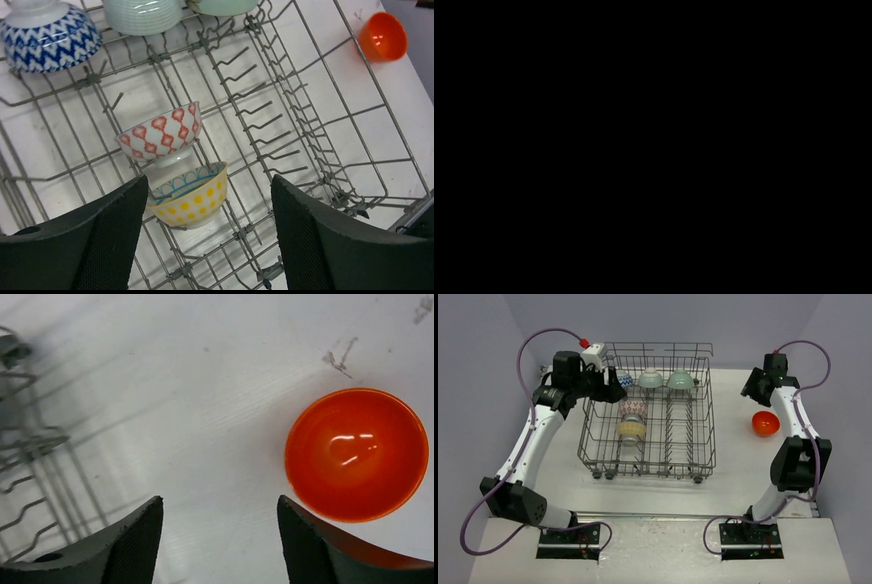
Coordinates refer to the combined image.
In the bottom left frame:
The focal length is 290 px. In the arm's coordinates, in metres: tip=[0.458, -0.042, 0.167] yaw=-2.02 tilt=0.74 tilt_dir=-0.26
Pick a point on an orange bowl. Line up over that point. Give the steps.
Orange bowl: at (356, 455)
Where the gripper would land: (248, 454)
Gap right in the picture ≈ 0.102 m
Gap up in the picture ≈ 0.004 m
Picture right, in the arm's axes = (cos(yaw), sin(yaw)) = (cos(-2.02), sin(-2.02)) = (-0.434, -0.901)
Picture up, in the arm's axes = (-sin(yaw), cos(yaw)) = (0.901, -0.434)
Move = gap right × picture right + gap up × picture up = 0.102 × (-0.434, -0.901) + 0.004 × (0.901, -0.434) = (-0.041, -0.094) m
Goal = tip + move = (0.458, -0.042) + (-0.041, -0.094) = (0.417, -0.136) m
Length of the move = √((-0.041)² + (-0.094)²) = 0.103 m
Lined up before the move (within 0.02 m)? 0.103 ≥ 0.02, so no
